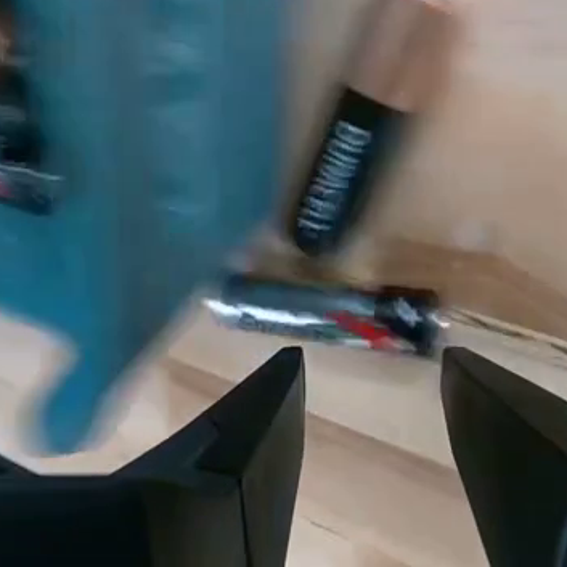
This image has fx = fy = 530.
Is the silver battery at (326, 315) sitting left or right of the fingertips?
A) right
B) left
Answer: B
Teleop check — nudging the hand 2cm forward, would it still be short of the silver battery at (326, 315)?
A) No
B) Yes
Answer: A
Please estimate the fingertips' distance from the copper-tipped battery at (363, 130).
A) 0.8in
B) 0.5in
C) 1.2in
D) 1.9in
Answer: D
